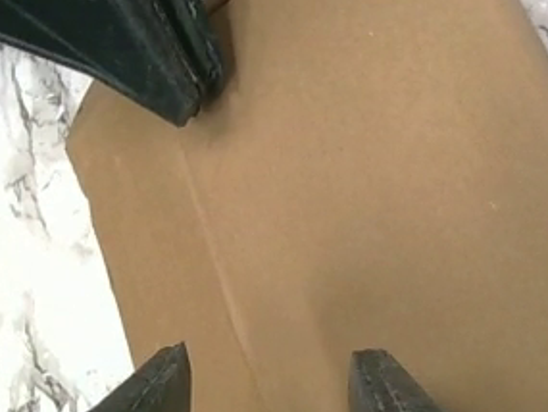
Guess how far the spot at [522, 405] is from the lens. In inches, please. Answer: 6.0in.
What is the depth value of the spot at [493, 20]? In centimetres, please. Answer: It's about 16.9cm away.
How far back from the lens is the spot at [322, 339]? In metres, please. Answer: Roughly 0.181m from the viewpoint.
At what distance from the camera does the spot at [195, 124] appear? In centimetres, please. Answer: About 21.2cm from the camera.
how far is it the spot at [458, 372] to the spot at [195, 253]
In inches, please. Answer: ~3.2in
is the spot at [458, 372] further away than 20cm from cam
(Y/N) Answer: N
